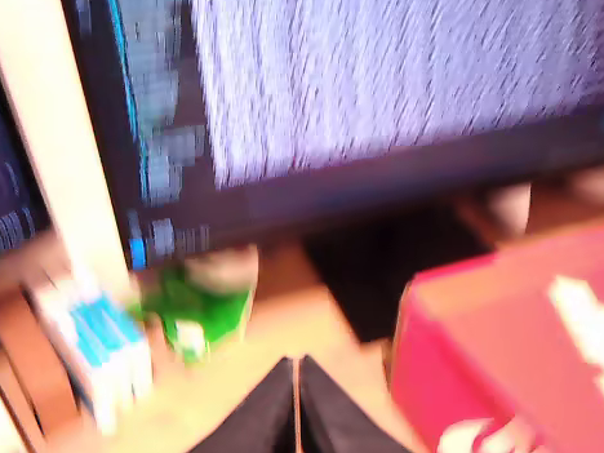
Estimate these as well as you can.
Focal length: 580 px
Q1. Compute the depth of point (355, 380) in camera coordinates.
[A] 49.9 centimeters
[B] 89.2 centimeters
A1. A

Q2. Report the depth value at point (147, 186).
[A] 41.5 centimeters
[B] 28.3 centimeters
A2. A

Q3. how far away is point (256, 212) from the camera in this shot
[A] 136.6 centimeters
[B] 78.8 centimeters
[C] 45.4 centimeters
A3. C

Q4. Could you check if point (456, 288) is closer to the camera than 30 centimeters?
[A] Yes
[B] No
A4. B

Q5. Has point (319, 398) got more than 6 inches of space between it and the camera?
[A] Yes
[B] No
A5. B

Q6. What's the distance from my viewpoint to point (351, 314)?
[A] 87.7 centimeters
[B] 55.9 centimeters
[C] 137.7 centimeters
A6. B

